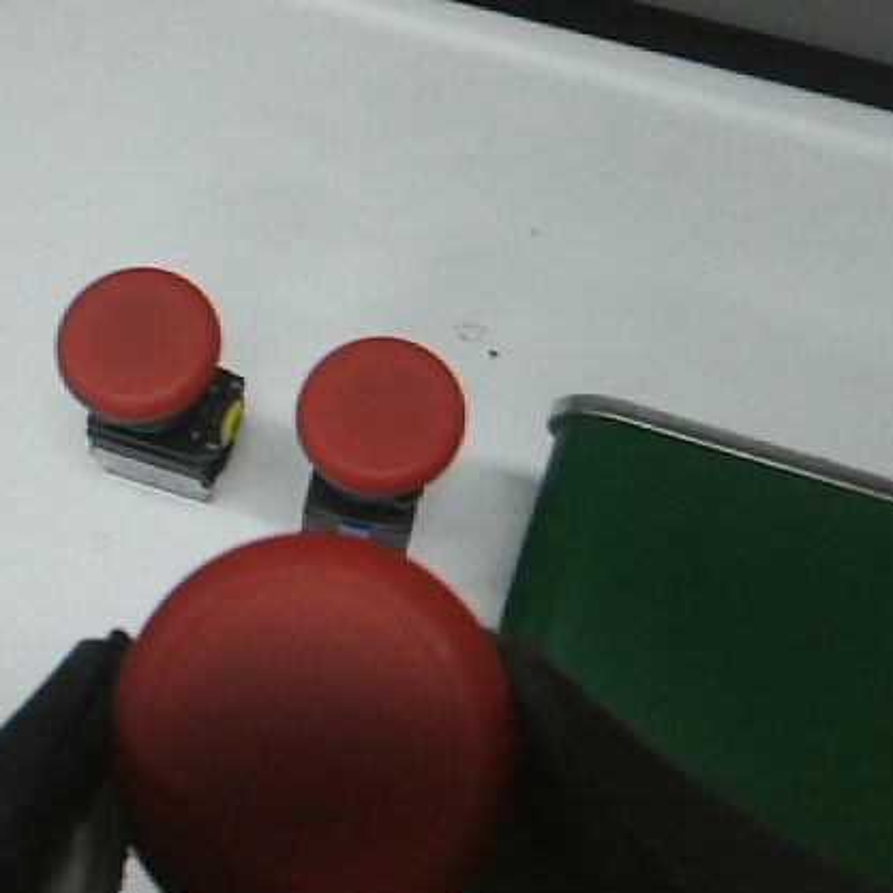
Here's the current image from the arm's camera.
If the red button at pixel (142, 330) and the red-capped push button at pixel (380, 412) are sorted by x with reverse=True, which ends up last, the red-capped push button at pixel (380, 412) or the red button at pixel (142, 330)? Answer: the red button
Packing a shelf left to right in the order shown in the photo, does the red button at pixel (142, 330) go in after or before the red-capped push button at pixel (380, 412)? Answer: before
